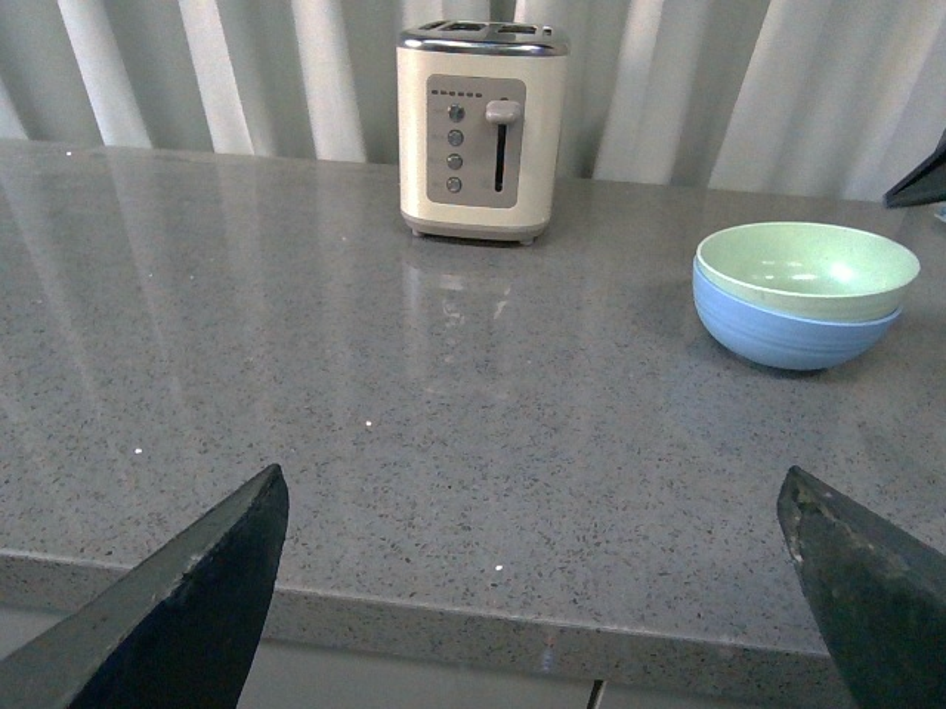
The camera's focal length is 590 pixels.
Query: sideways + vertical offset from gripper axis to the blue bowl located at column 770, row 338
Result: Aligning the claw with the blue bowl located at column 770, row 338 in the gripper's own frame takes 7.1 inches to the right and 4.0 inches down.
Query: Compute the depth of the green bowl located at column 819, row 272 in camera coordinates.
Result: Close to 17.3 inches.
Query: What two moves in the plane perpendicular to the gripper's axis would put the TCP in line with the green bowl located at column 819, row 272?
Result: To center the green bowl located at column 819, row 272 on the tool axis, the gripper moves 9.9 inches to the right and 3.6 inches down.
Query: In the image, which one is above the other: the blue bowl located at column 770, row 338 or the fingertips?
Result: The blue bowl located at column 770, row 338 appears above the fingertips in the image.
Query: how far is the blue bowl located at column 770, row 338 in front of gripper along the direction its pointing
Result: About 9.9 inches along the axis.
